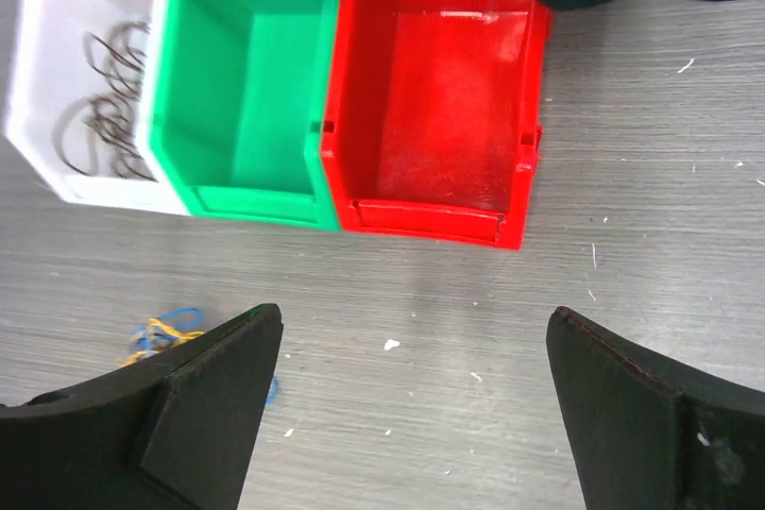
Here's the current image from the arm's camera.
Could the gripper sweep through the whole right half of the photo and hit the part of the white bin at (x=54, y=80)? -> no
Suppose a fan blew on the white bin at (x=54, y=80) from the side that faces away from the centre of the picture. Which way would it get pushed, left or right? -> right
